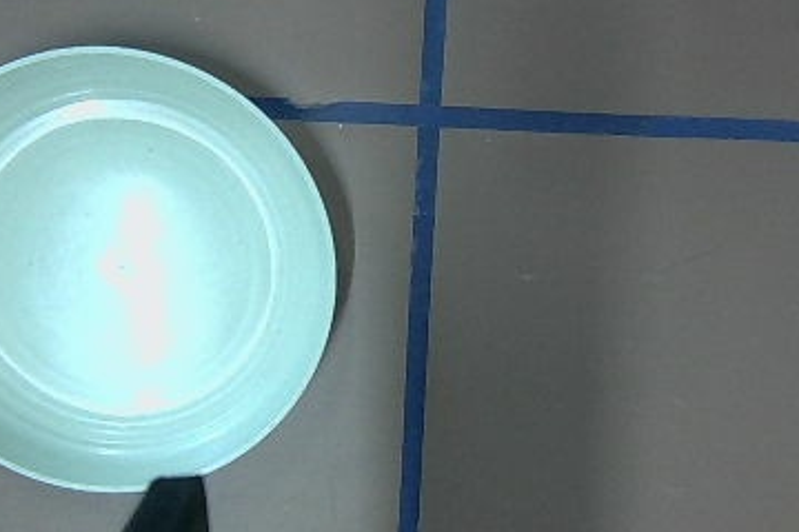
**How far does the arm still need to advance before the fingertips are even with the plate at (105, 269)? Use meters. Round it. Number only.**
0.30

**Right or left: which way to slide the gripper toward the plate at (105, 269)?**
left

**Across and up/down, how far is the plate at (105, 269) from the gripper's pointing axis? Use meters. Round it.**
0.17 left, 0.04 down

